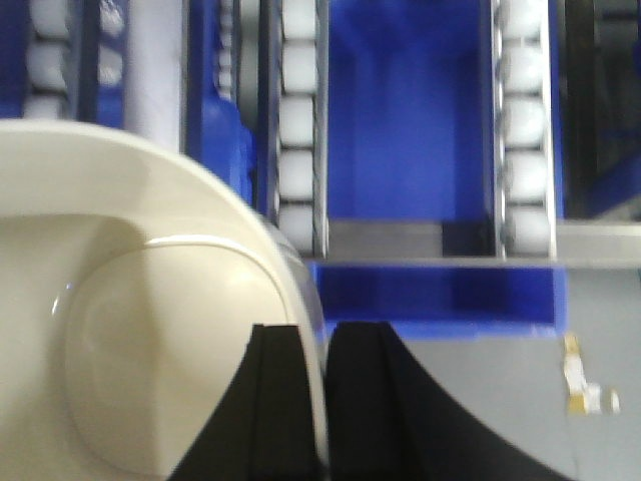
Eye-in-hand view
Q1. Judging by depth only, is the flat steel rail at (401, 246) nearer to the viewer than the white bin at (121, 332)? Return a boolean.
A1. false

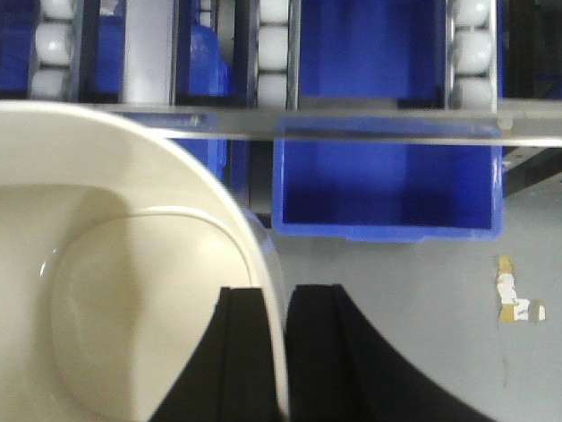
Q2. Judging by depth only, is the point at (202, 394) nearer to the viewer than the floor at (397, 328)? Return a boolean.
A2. true

